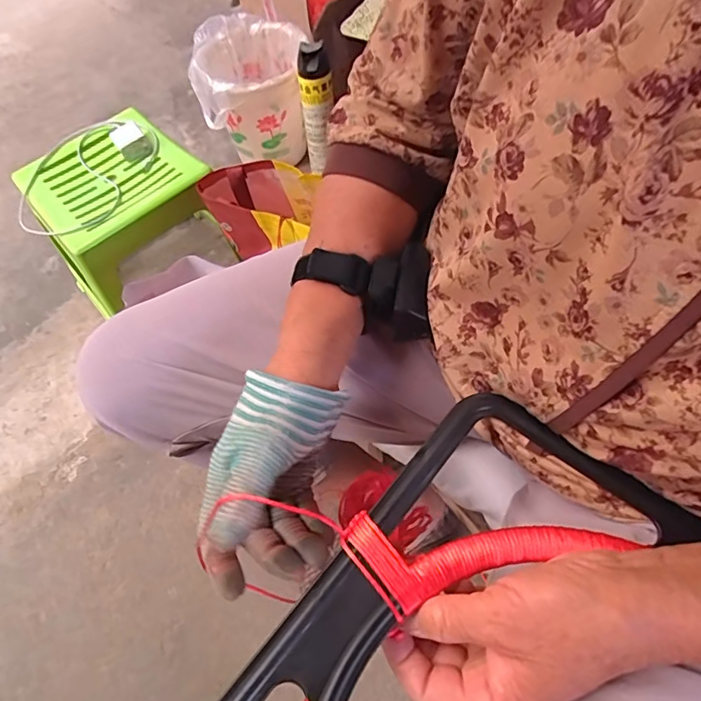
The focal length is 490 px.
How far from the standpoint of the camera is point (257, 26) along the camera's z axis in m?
1.046

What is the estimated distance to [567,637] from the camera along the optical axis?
21.2 cm

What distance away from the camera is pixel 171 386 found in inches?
16.14

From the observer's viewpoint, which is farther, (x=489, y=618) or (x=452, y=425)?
(x=452, y=425)

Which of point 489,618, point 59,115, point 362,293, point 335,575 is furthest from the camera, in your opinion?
point 59,115

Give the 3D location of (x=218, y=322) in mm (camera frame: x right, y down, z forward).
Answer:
(-109, -23, 401)

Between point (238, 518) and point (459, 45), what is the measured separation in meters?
0.300

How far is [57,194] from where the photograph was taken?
0.776m

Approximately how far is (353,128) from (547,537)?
0.290m

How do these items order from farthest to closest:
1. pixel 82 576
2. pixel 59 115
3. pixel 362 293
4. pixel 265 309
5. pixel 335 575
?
pixel 59 115 → pixel 82 576 → pixel 265 309 → pixel 362 293 → pixel 335 575

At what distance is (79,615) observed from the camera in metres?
0.688

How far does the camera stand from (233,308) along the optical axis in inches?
16.06

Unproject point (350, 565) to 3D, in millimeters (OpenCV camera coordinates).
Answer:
(-1, 116, 258)

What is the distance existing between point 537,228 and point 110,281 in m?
0.688

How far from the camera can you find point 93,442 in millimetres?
829

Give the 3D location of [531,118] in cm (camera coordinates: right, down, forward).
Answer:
(7.7, -9.9, 22.2)

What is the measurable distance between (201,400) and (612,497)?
309mm

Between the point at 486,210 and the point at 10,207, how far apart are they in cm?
128.4

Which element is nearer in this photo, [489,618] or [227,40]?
[489,618]

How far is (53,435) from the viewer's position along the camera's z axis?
84.3 cm

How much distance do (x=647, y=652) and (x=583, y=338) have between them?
0.139m

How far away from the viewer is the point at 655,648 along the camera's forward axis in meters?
0.209

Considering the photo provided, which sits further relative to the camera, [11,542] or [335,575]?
[11,542]
